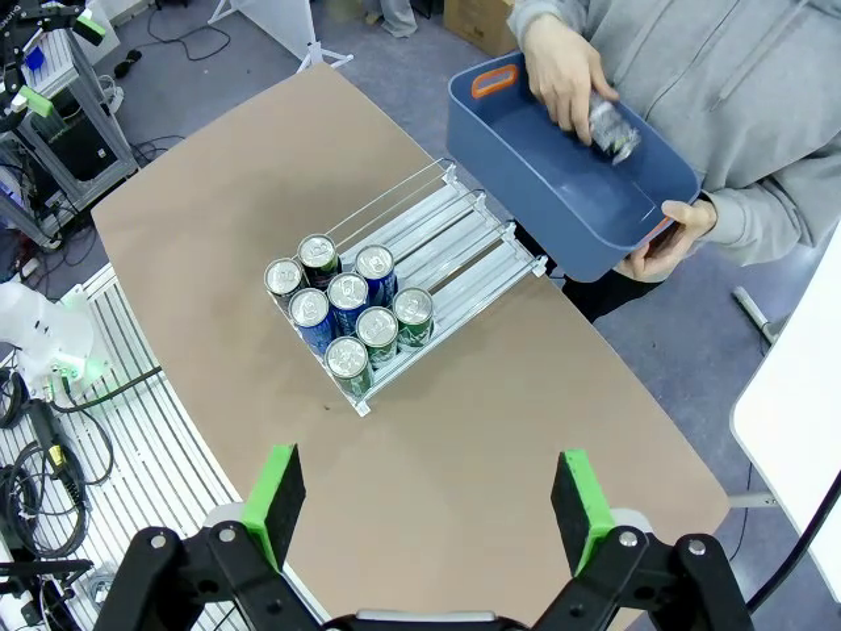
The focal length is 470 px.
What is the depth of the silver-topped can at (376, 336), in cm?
57.2
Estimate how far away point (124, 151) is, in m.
1.620
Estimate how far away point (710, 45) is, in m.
0.400
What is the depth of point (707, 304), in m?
1.747
